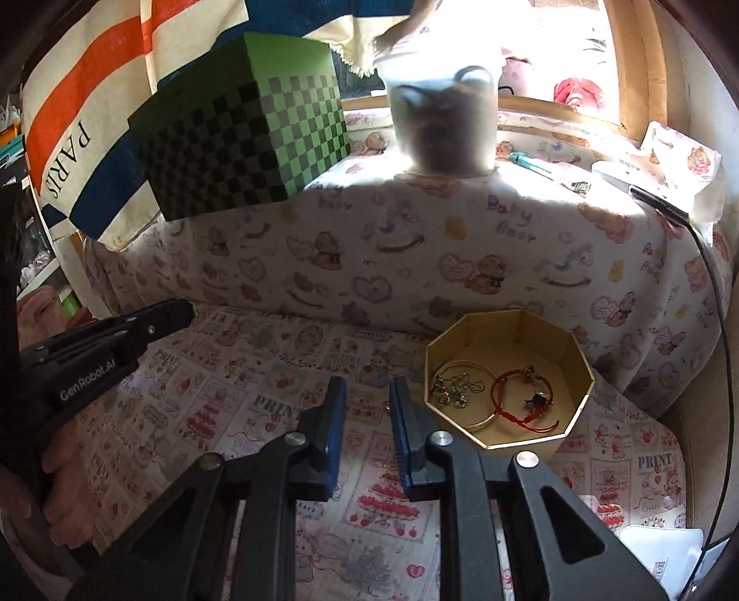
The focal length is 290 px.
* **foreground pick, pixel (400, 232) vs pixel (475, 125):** pixel (475, 125)
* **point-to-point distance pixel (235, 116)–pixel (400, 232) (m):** 0.15
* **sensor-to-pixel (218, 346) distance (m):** 0.28
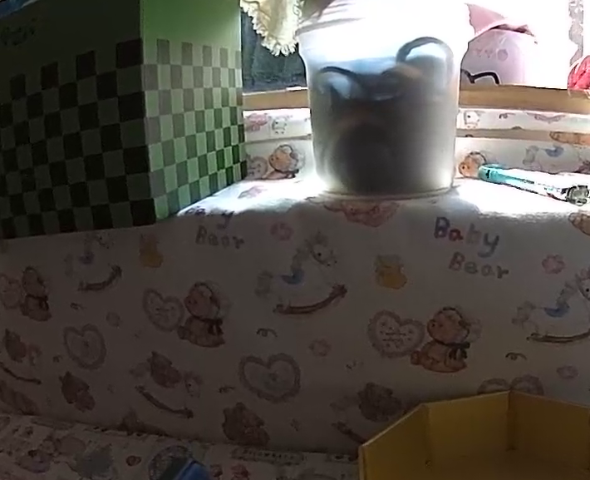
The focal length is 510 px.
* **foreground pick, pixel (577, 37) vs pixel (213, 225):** pixel (213, 225)
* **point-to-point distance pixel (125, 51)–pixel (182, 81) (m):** 0.05
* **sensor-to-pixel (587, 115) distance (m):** 0.31
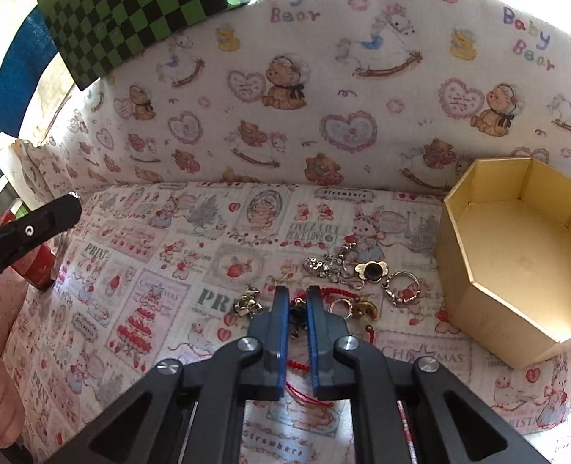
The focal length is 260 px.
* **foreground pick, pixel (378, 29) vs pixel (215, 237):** pixel (378, 29)
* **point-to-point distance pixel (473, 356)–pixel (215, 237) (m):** 0.18
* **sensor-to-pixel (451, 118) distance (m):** 0.12
